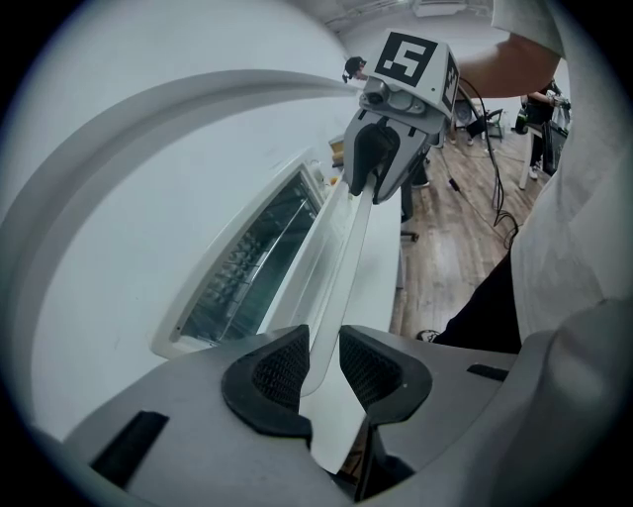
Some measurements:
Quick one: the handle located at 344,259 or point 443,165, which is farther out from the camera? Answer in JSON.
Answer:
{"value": "point 443,165"}
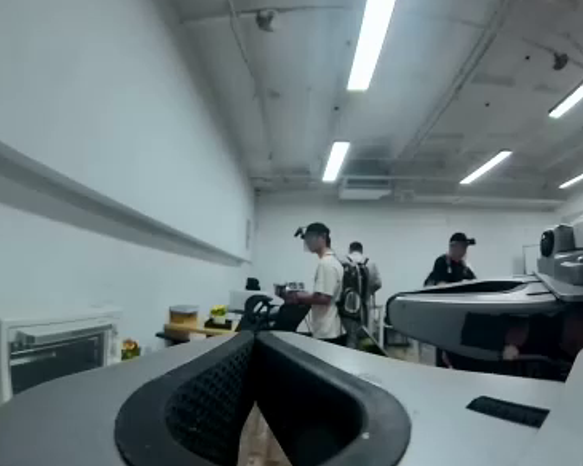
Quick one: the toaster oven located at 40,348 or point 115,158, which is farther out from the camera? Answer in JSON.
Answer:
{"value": "point 115,158"}
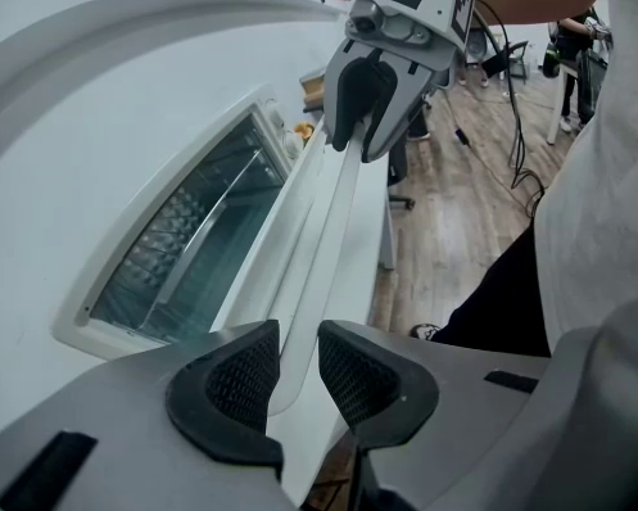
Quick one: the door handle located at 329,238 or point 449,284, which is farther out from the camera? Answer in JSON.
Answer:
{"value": "point 449,284"}
